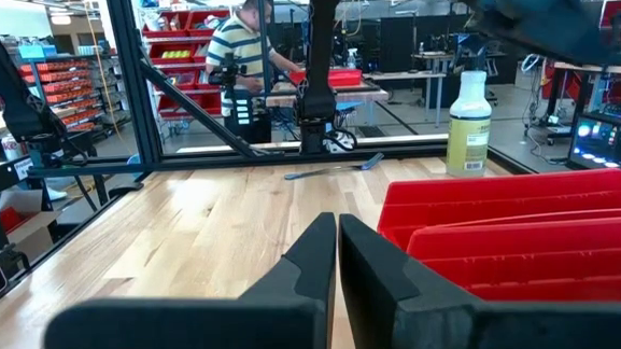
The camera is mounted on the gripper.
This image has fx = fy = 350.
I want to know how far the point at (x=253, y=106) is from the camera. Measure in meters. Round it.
2.30 meters

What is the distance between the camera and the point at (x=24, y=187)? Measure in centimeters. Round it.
189 centimeters

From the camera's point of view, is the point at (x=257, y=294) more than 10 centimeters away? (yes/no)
no

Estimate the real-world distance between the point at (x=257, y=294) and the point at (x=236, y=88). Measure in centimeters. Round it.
232 centimeters

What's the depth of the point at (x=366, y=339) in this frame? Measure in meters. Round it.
0.08 meters

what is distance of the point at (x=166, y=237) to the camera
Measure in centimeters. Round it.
49 centimeters

